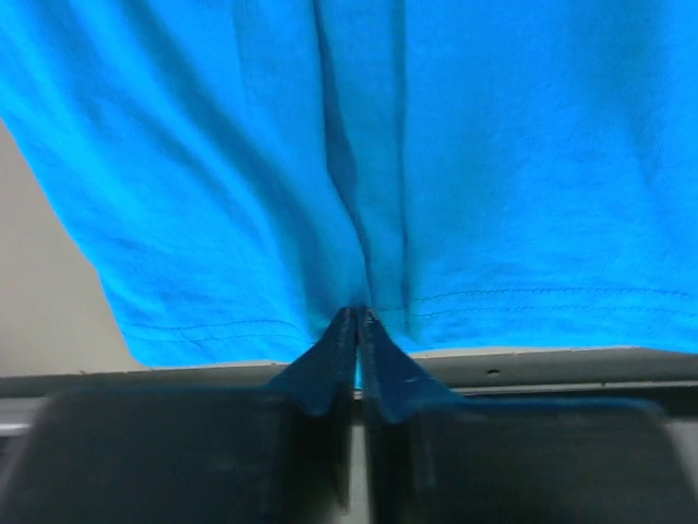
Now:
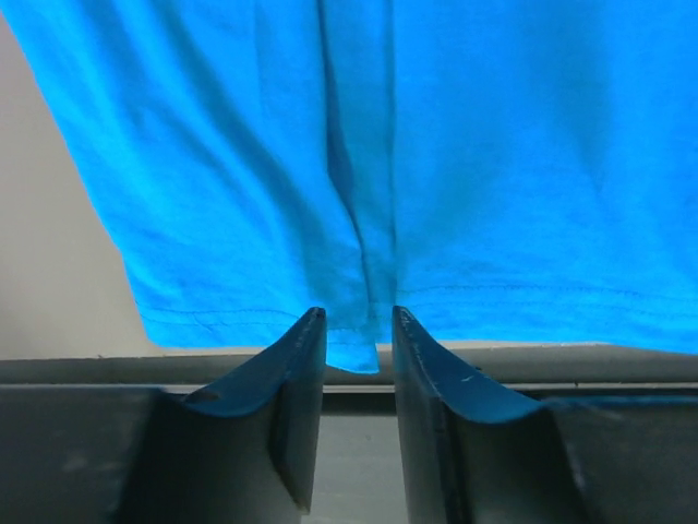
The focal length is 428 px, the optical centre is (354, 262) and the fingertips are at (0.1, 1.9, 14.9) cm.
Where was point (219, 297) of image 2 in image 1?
[208, 309]
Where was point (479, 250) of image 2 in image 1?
[504, 250]
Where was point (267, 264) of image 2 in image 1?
[261, 272]
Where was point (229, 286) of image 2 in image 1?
[218, 297]
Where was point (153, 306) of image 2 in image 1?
[134, 323]
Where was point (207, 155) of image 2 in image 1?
[184, 153]
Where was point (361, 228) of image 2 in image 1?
[366, 228]
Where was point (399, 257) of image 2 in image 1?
[412, 260]
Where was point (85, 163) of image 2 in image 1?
[41, 164]
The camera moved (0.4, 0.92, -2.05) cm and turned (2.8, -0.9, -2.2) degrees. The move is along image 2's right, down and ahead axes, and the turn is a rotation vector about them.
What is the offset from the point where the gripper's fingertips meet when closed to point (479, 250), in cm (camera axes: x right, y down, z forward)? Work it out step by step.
Same point in image 1: (504, 250)
Lens distortion: small
With the camera's turn undone = (504, 250) rotated by (-2.8, 0.9, 2.2) degrees = (512, 277)
Shift in x = 512 − 479 = 33 px
Pixels from centre = 512 − 354 = 158 px
Depth = (focal length × move right − pixels from centre × move ahead) / shift = (428 × 0.4 − 158 × (-2.05)) / 33 = (171.2 − (-323.9)) / 33 = 495.1 / 33 = 15.0 cm
Right of the camera = (x − centre x) × depth / focal length = (479 − 354) × 15.0 / 428 = 4.4 cm
Down from the camera = (y − centre y) × depth / focal length = (250 − 262) × 15.0 / 428 = -0.4 cm
From the fingertips = (right, down, depth) − fingertips = (4.4, -0.4, 15.0) − (0.1, 1.9, 14.9) = (4.3, -2.3, 0.1) cm
Between the fingers? no
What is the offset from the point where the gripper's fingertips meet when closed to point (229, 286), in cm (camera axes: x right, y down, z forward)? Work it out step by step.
Same point in image 1: (218, 297)
Lens distortion: small
With the camera's turn undone = (218, 297) rotated by (-2.8, 0.9, 2.2) degrees = (223, 313)
Shift in y = 313 − 286 = 27 px
Pixels from centre = 313 − 262 = 51 px
Depth = (focal length × move down − pixels from centre × move ahead) / shift = (428 × 0.92 − 51 × (-2.05)) / 27 = (393.76 − (-104.55)) / 27 = 498.31 / 27 = 18.5 cm
Right of the camera = (x − centre x) × depth / focal length = (229 − 354) × 18.5 / 428 = -5.4 cm
Down from the camera = (y − centre y) × depth / focal length = (286 − 262) × 18.5 / 428 = 1.0 cm
From the fingertips = (right, down, depth) − fingertips = (-5.4, 1.0, 18.5) − (0.1, 1.9, 14.9) = (-5.5, -0.9, 3.6) cm
Between the fingers? no
